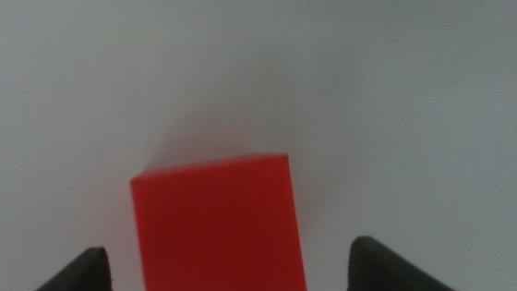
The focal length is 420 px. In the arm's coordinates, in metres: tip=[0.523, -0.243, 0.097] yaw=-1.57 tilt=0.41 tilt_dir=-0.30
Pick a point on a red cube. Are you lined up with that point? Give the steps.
Red cube: at (221, 241)
Where the gripper would land: (228, 254)
Offset right in the picture ≈ -0.003 m
Offset up in the picture ≈ 0.005 m
Picture right, in the arm's axes = (cos(yaw), sin(yaw)) = (cos(-1.57), sin(-1.57)) = (0.001, -1.000)
Picture up, in the arm's axes = (-sin(yaw), cos(yaw)) = (1.000, 0.001)
Move = offset right × picture right + offset up × picture up = -0.003 × (0.001, -1.000) + 0.005 × (1.000, 0.001) = (0.005, 0.003) m
Goal = tip + move = (0.523, -0.243) + (0.005, 0.003) = (0.528, -0.240) m
Length of the move = √(0.005² + 0.003²) = 0.006 m
Lined up (within 0.02 m)? 0.006 < 0.02, so yes
